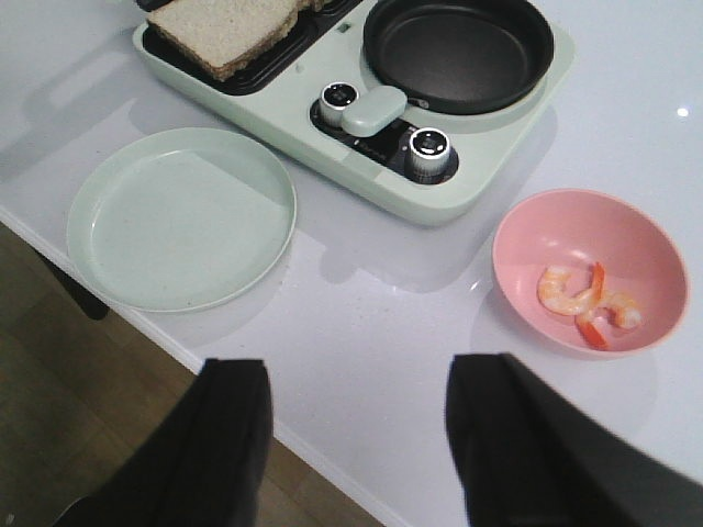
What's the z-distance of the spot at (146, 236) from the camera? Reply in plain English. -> The spot at (146, 236) appears at a camera distance of 0.452 metres.
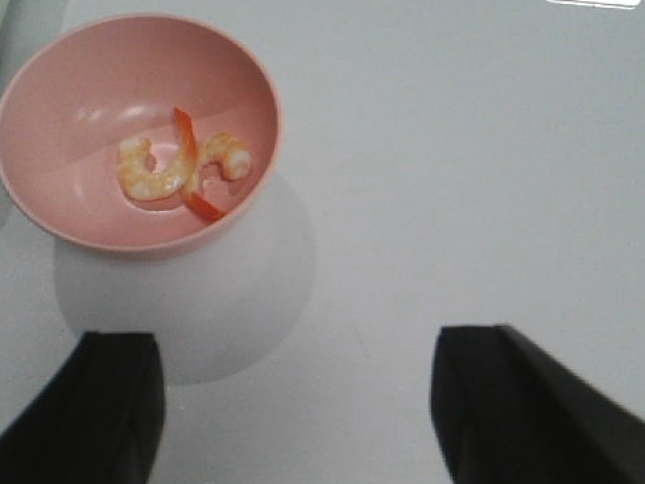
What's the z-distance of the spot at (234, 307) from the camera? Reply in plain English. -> The spot at (234, 307) appears at a camera distance of 0.333 metres.
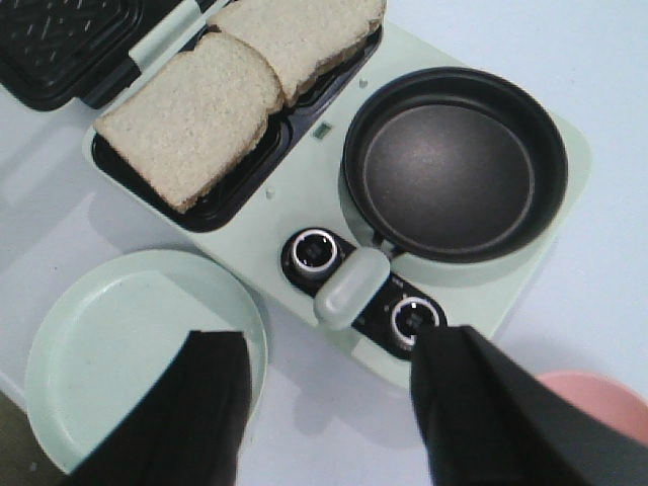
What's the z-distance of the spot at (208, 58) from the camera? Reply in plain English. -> The spot at (208, 58) appears at a camera distance of 0.407 metres.
